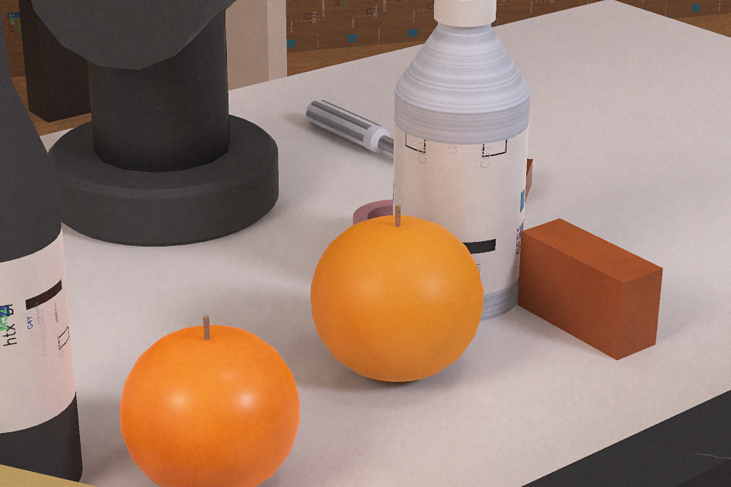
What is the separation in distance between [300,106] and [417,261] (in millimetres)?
395

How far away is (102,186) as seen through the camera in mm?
860

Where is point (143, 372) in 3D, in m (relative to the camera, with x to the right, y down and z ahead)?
(-0.090, 0.052, 0.627)

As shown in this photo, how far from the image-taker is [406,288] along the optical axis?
694 mm

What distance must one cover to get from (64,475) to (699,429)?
0.36m

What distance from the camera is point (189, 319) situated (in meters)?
0.79

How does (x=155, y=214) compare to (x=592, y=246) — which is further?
(x=155, y=214)

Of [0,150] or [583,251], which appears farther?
[583,251]

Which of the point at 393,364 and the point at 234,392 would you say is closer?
the point at 234,392

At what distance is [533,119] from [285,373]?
0.46 m

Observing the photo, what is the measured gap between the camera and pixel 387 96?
3.586 feet

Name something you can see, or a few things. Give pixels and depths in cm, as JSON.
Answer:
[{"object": "screwdriver", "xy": [349, 126], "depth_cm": 100.2}]

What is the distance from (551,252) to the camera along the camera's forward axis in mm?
775

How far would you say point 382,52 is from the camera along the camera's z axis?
12.150ft

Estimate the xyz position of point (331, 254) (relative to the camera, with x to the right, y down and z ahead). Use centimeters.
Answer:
(-1.6, 0.5, 71.7)

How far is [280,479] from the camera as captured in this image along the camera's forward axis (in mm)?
663

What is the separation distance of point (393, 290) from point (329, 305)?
0.03 meters

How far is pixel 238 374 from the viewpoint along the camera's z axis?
61.9 cm
